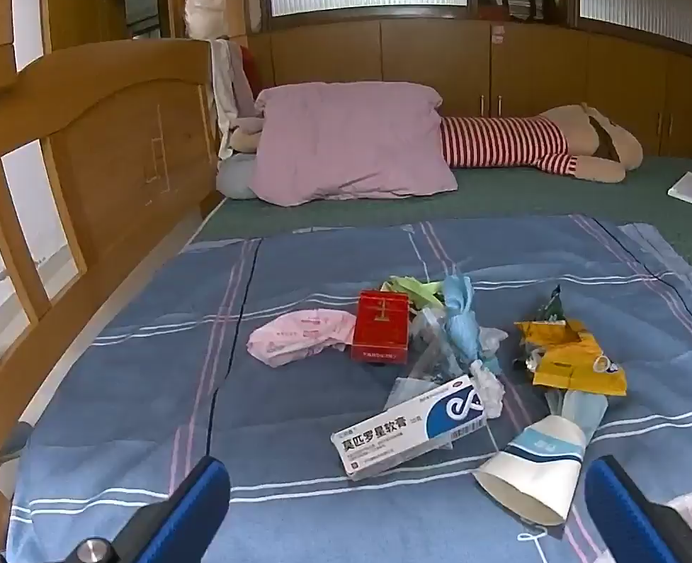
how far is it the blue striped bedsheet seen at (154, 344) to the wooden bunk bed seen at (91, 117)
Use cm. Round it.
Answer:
That's roughly 41 cm.
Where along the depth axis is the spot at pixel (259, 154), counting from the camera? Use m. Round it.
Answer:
Maybe 1.03 m.
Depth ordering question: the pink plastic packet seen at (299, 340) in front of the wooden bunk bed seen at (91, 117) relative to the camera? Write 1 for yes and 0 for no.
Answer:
1
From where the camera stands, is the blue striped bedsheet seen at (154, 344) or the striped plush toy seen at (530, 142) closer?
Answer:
The blue striped bedsheet is in front.
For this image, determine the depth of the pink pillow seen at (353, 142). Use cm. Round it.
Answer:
105 cm.
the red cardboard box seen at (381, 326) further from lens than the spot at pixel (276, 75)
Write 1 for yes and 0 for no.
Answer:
0
